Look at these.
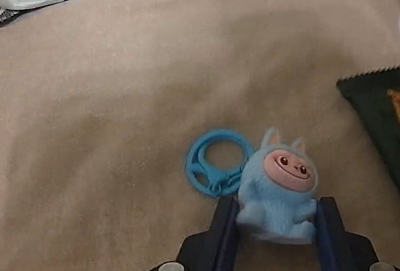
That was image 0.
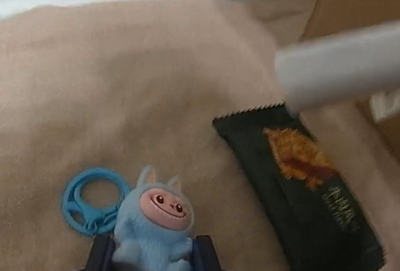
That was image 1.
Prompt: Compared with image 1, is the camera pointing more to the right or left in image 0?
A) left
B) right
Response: A) left

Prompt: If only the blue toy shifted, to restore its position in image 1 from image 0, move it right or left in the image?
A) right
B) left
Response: B) left

